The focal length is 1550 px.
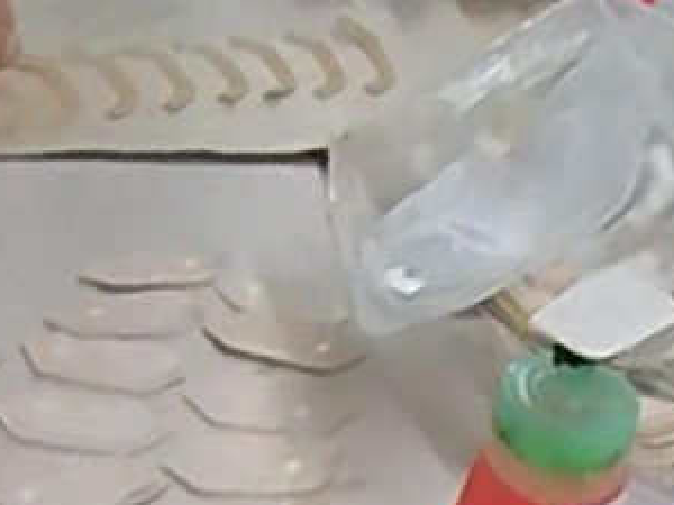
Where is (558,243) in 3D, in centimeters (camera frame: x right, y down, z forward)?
(8.5, -0.3, 59.5)

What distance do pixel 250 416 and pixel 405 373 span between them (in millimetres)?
68

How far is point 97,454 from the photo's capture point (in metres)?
0.621

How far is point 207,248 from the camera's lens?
738 millimetres

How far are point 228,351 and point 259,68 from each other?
24.2 centimetres

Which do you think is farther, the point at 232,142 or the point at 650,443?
the point at 232,142

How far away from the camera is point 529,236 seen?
0.608 m

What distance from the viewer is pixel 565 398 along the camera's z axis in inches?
19.38

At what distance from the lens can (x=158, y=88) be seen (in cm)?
85.0

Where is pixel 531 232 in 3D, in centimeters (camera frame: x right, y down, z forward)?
(7.7, -0.8, 61.2)

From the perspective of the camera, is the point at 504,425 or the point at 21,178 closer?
the point at 504,425

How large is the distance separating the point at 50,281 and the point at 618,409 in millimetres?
313

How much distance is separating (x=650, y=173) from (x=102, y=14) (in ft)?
1.202

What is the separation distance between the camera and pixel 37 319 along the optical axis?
686mm

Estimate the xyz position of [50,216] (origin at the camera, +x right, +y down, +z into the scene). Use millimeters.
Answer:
(-138, -17, 752)

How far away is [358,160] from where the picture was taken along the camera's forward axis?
708mm

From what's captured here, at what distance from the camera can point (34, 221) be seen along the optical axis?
74.7 cm

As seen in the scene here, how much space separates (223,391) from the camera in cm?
66.8

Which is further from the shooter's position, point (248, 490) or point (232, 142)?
point (232, 142)

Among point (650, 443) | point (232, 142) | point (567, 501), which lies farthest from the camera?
point (232, 142)

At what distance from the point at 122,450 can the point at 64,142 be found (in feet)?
0.741

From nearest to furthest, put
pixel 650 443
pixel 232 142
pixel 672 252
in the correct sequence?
pixel 650 443 < pixel 672 252 < pixel 232 142

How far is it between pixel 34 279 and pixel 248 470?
15.2 centimetres
